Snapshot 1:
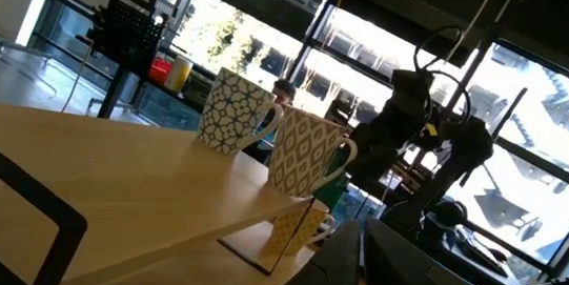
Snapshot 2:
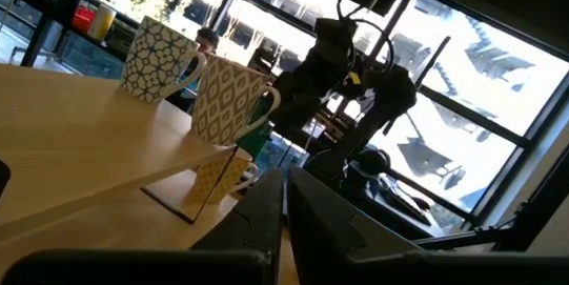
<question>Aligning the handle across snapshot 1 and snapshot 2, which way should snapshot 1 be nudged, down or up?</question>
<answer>up</answer>
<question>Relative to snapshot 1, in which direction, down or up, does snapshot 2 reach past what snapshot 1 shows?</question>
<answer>down</answer>
